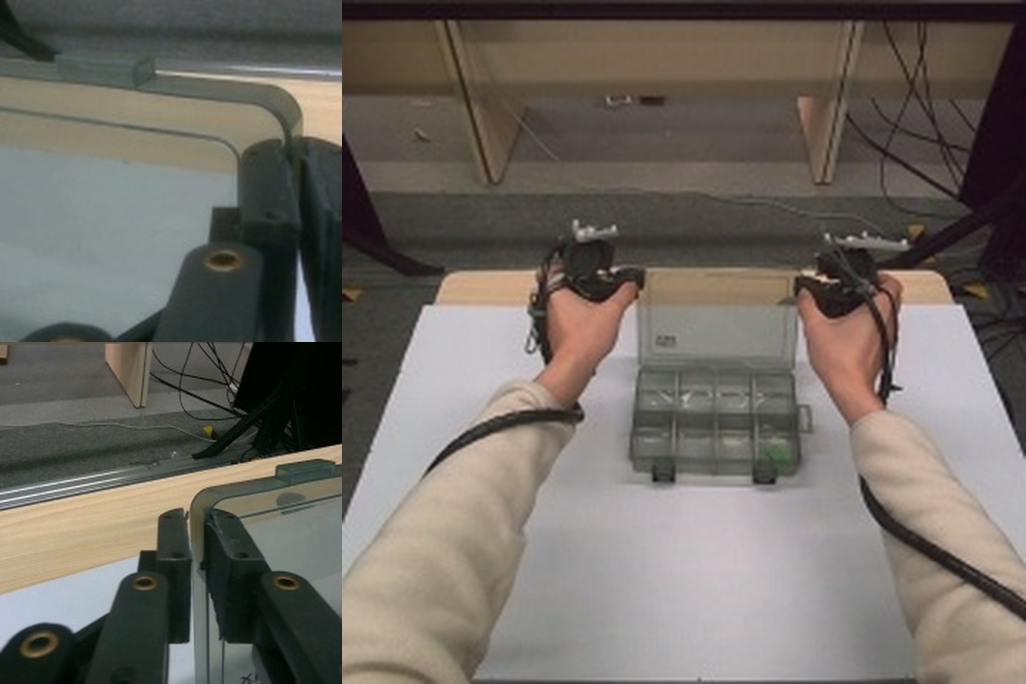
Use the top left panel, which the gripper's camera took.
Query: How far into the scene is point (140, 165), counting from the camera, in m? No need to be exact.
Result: 0.16 meters.
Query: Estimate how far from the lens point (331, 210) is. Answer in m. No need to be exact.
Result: 0.07 meters.
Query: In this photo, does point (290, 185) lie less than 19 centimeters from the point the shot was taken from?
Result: Yes.
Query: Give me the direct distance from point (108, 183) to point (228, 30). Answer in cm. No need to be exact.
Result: 132 centimeters.
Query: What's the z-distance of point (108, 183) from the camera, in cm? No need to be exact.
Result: 17 centimeters.
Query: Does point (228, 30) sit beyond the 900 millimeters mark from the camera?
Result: Yes.
